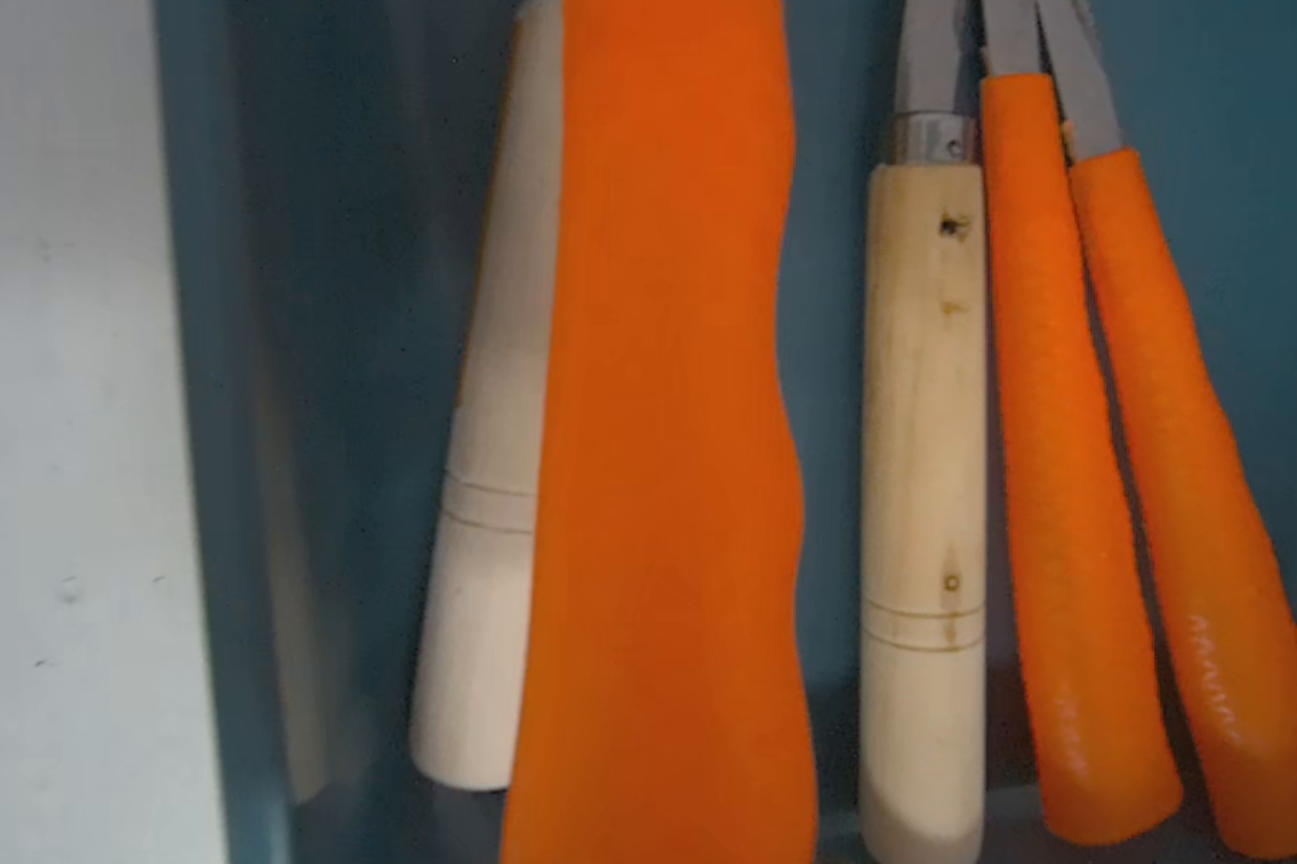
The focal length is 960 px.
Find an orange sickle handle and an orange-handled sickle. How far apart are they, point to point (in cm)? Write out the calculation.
Orange sickle handle: at (1283, 799), depth ≈ 19.6 cm
Orange-handled sickle: at (1112, 786), depth ≈ 19.4 cm
Difference across the image ≈ 3.7 cm
Depth difference = 19.6 - 19.4 = 0.2 cm
Total distance = sqrt(difference across the image^2 + depth difference^2) = sqrt(3.7^2 + 0.2^2) = 3.7 cm
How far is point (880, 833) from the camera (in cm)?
18.7
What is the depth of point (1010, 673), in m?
0.205
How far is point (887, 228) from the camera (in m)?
0.179
